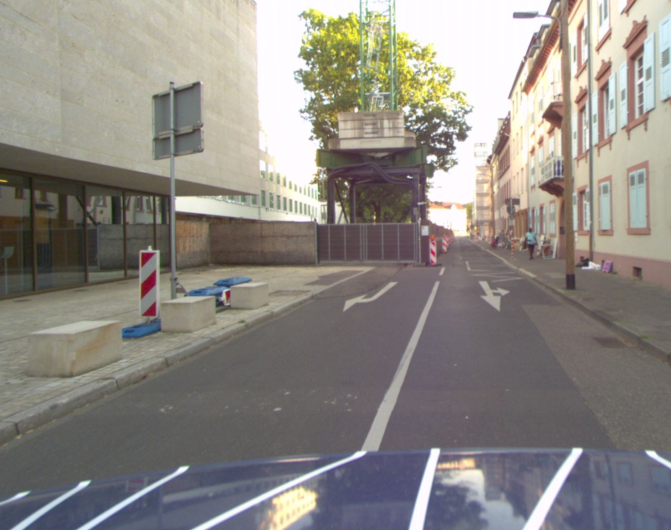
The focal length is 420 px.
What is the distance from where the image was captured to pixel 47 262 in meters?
22.3

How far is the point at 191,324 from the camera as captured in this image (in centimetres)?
727

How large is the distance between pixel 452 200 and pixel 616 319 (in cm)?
4101

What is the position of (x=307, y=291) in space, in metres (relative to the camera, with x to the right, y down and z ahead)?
(-0.62, 0.74, 12.39)

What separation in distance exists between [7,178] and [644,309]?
551 inches

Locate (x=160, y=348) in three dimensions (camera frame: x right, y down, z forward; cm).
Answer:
(-242, 120, 706)

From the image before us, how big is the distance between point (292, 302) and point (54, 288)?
8.48m

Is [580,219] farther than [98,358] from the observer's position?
Yes

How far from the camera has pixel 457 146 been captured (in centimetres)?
4252

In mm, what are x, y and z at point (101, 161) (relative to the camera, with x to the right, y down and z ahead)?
(-4862, -2285, 10514)

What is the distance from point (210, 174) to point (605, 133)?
13244 mm

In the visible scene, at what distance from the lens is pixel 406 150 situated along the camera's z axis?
79.4 feet

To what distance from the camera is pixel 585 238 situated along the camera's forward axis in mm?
14893

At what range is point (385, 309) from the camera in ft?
30.8

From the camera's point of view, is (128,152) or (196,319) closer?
(196,319)

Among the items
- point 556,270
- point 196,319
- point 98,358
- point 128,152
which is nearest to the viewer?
point 98,358

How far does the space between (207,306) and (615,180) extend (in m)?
11.9

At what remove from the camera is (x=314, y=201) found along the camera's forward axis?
77132mm

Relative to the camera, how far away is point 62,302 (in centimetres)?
1182

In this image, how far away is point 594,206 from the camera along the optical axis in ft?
44.7

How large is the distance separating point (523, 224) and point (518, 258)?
1008cm

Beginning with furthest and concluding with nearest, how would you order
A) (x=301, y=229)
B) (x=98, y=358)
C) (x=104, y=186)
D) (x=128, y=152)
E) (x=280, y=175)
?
(x=280, y=175)
(x=301, y=229)
(x=104, y=186)
(x=128, y=152)
(x=98, y=358)

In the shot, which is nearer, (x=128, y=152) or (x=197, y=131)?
(x=197, y=131)
